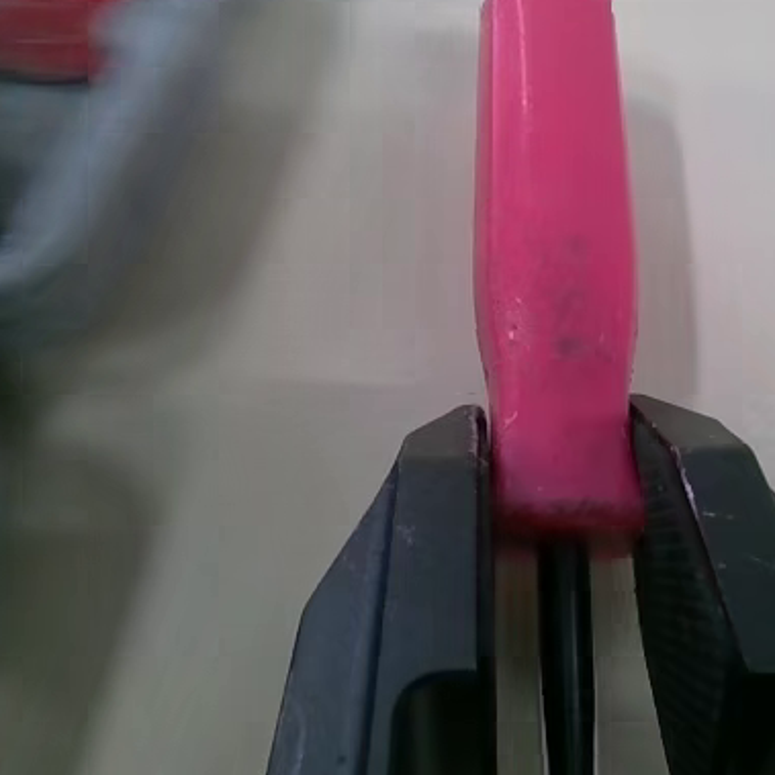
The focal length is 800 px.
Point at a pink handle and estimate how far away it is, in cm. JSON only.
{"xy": [555, 244], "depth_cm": 10.0}
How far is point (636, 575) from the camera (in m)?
0.089
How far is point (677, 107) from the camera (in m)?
0.128
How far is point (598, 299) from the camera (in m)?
0.098
